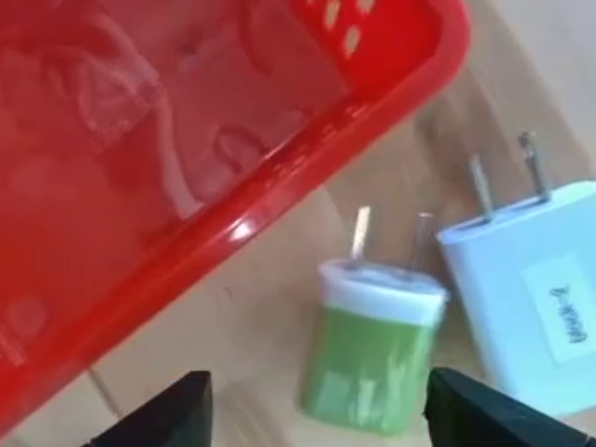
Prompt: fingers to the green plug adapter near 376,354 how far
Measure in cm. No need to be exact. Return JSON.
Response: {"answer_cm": 3}

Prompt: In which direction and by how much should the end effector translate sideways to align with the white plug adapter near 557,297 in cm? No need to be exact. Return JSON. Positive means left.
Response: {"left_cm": -5}

